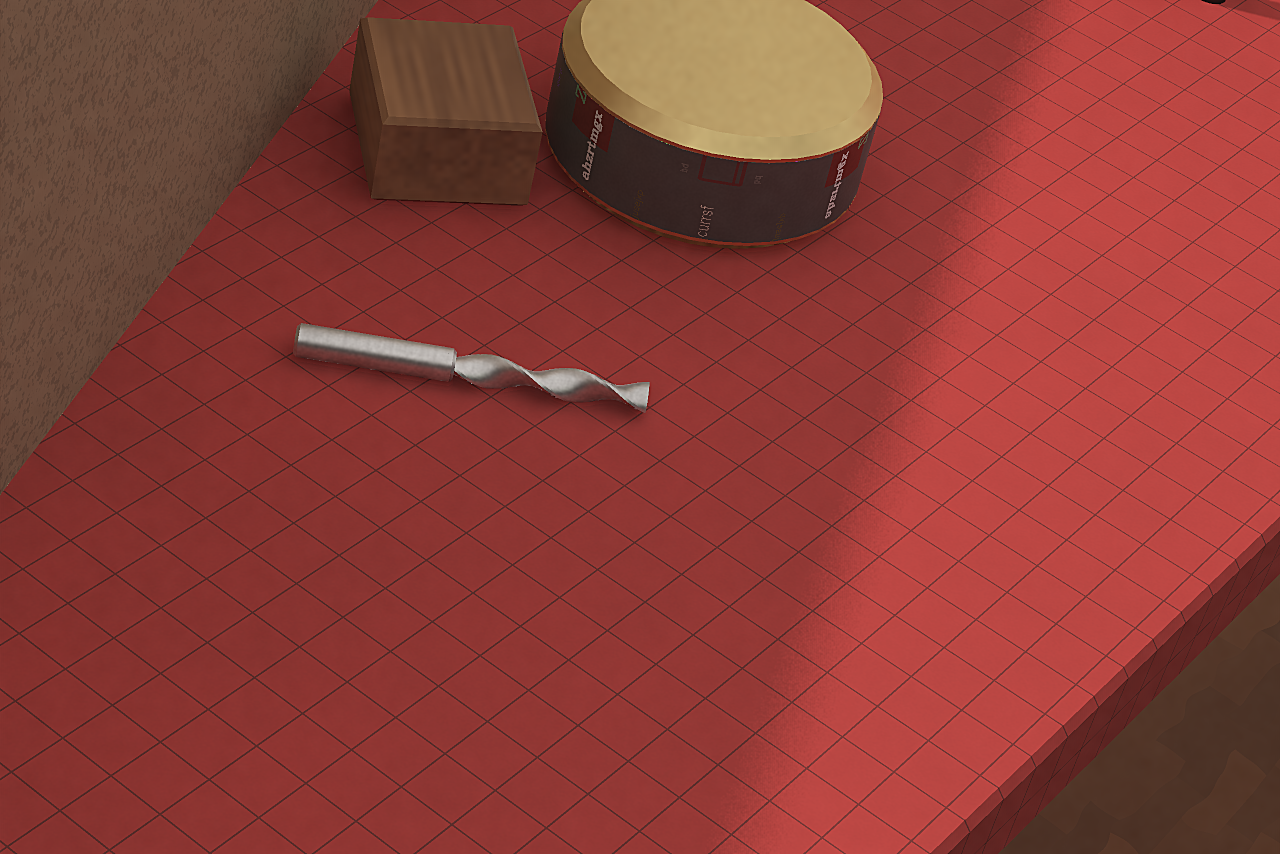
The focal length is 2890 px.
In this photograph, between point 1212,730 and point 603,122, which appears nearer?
point 603,122

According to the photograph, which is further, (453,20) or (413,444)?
(453,20)

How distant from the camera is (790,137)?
2.370ft

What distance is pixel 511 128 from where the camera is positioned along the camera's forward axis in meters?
0.720

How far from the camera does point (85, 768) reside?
0.566 m

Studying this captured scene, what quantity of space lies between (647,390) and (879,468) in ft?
0.191

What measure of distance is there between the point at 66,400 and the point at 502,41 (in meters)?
0.168

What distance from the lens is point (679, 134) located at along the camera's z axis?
0.718 m

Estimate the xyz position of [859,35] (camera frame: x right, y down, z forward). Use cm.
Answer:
(6.3, -11.3, 83.5)

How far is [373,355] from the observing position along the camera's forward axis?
2.203 ft

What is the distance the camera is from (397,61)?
2.401ft

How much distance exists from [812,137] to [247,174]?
0.142 m

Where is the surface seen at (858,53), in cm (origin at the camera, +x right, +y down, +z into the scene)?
(5.7, -9.8, 75.9)

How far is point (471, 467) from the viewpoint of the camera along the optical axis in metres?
0.657

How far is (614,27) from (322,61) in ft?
0.261

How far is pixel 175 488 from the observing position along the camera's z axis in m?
0.633

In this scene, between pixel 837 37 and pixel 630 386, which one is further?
pixel 837 37
